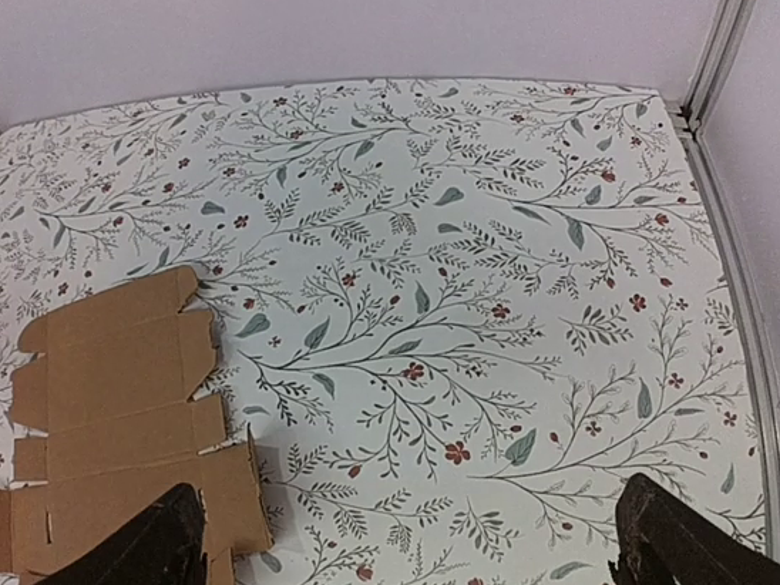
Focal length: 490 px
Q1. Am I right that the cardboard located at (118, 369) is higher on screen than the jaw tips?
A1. yes

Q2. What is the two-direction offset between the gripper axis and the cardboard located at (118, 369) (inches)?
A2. 10.7 inches left; 6.9 inches down

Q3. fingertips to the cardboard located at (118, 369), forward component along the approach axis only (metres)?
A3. ~0.264 metres

